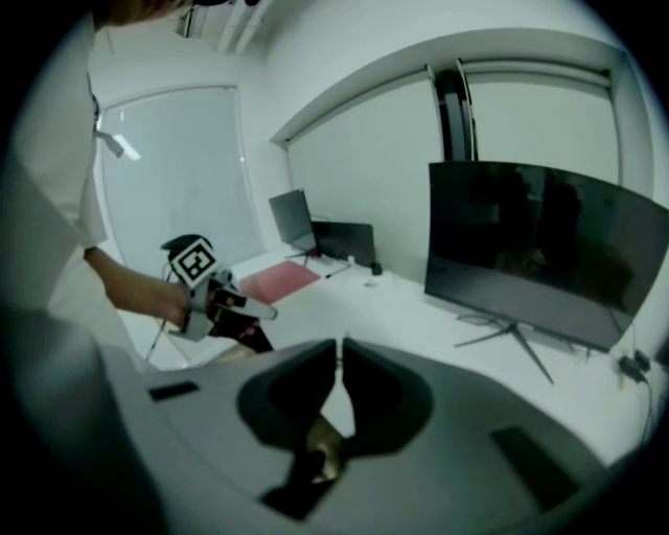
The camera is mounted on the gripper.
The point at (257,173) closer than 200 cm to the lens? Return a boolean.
True

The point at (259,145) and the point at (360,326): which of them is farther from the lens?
point at (259,145)

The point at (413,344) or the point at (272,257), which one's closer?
point at (413,344)

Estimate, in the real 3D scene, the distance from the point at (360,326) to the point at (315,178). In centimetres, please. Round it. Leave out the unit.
112

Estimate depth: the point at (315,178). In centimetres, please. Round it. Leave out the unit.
113

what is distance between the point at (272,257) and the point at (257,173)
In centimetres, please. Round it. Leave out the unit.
78

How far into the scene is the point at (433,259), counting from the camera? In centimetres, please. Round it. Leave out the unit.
38

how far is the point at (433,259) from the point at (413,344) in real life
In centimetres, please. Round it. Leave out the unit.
25

